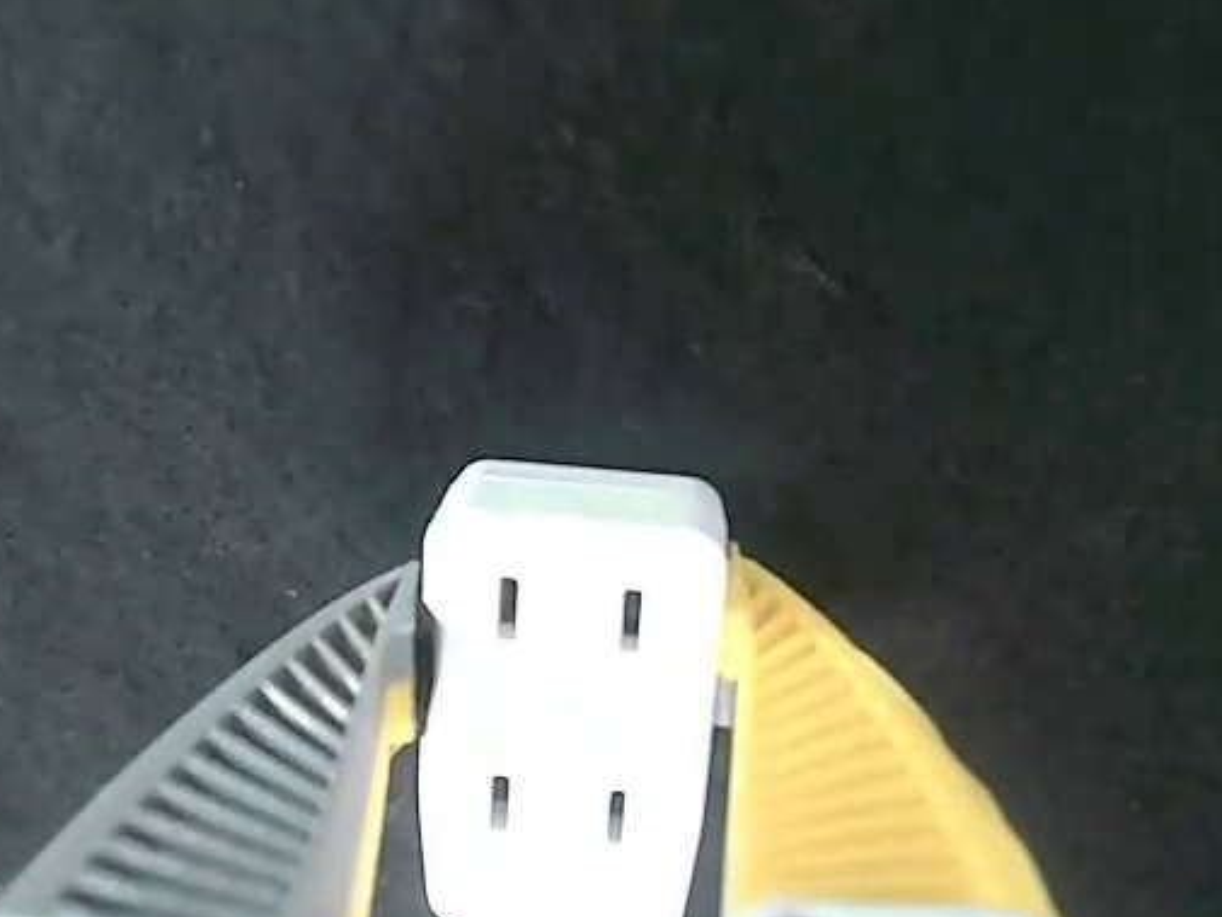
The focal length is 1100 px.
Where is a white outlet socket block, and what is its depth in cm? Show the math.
Position in the image: (574, 584)
Opposite edges: (432, 704), (709, 728)
Apparent size = sqrt((709 - 432)**2 + (728 - 704)**2) = 278 px
Actual size ~ 2.8 cm
Depth = focal length * actual size / apparent size = 1100 * 2.8 / 278 = 11.1 cm
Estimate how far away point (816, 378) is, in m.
0.118
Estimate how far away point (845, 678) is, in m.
0.102
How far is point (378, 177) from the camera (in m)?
0.117
